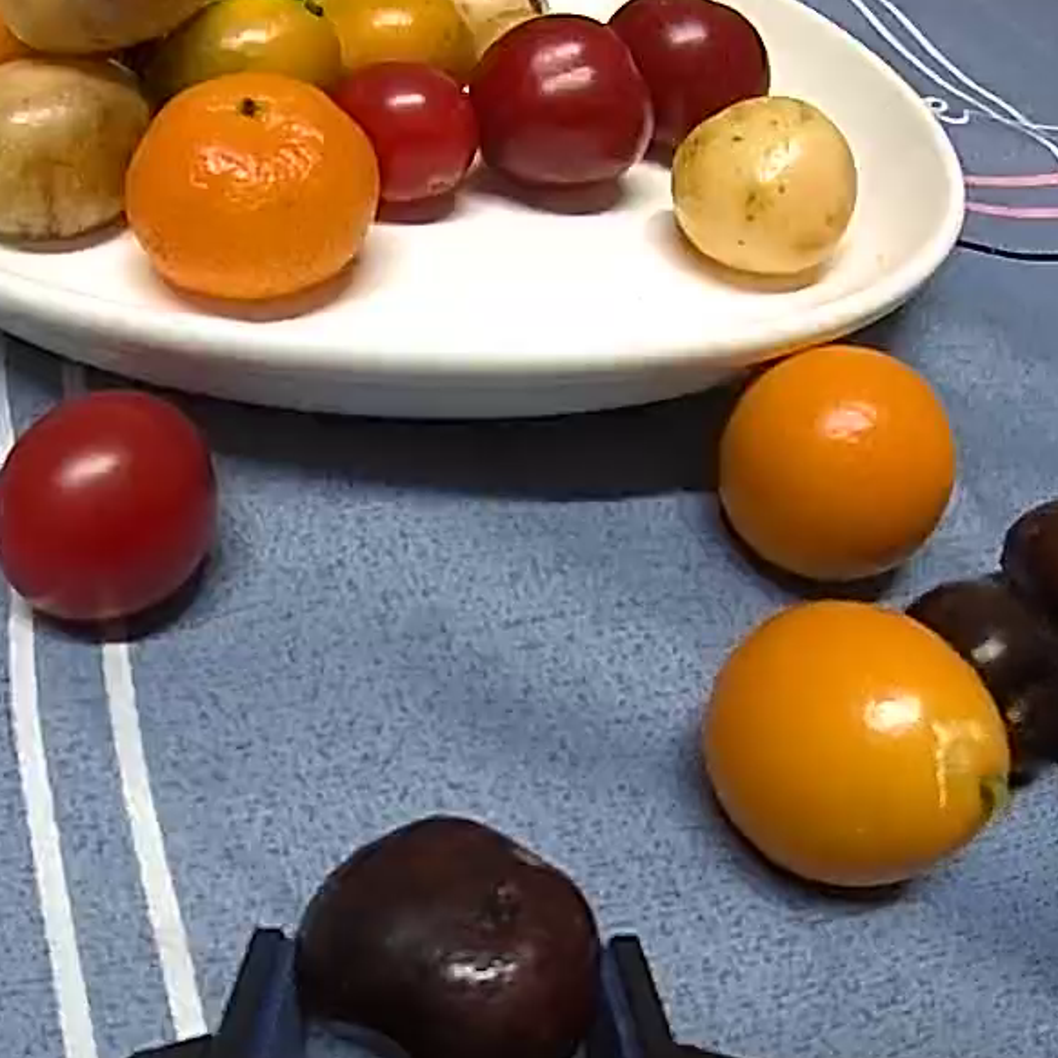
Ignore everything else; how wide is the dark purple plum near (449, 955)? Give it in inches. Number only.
1.2
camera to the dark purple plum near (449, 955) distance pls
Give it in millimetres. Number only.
106
